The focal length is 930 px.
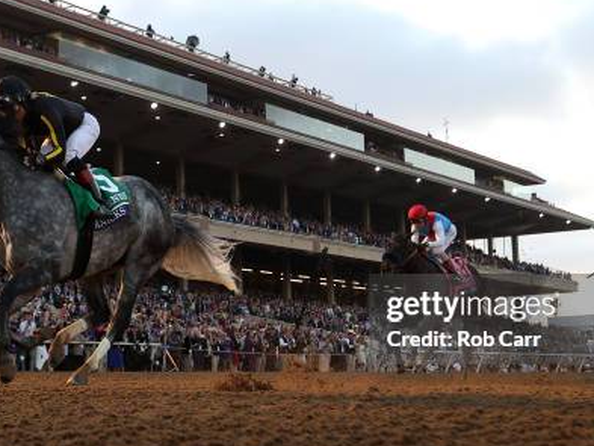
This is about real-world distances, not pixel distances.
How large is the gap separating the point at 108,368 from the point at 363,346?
8.68m

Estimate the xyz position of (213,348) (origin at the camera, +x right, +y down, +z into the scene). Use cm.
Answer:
(-248, 374, 2775)

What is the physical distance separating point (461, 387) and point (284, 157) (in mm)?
36816

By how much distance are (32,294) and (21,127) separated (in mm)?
1695

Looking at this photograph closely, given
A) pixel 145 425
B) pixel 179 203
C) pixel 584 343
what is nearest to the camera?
pixel 145 425

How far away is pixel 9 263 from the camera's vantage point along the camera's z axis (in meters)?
8.95

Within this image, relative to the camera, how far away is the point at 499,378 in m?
15.0

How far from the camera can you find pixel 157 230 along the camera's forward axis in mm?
10639

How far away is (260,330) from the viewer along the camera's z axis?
31.8m

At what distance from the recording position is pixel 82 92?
35243mm

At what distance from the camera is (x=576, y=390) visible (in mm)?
9674

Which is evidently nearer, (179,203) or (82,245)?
(82,245)

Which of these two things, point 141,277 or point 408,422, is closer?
point 408,422

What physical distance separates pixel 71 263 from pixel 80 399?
2.16m

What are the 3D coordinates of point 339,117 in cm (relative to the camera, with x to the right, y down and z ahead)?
(229, -573, 5033)

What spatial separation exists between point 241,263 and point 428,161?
1433cm

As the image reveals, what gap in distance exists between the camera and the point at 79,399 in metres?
7.55

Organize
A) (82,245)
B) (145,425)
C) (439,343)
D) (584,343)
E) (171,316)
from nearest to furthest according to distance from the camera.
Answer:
(145,425) < (82,245) < (439,343) < (584,343) < (171,316)

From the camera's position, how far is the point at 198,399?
7.47 m

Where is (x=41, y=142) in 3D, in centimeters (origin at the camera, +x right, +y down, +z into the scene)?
(-258, -81, 938)

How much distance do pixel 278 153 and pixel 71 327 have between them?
36.4 meters

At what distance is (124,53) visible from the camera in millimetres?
39829

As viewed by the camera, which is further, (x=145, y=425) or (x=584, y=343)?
(x=584, y=343)
